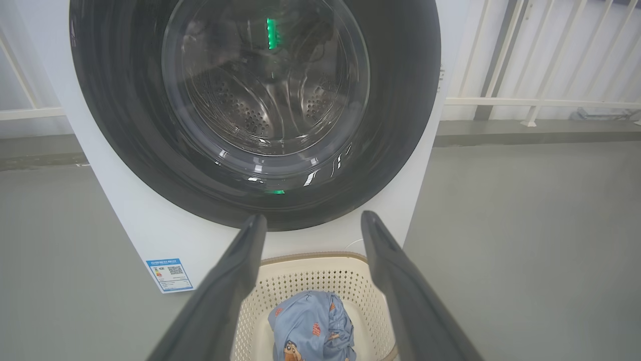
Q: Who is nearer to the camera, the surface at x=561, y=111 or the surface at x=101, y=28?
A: the surface at x=101, y=28
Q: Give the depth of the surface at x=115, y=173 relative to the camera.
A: 15.4 inches
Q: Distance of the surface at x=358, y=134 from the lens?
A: 16.5 inches
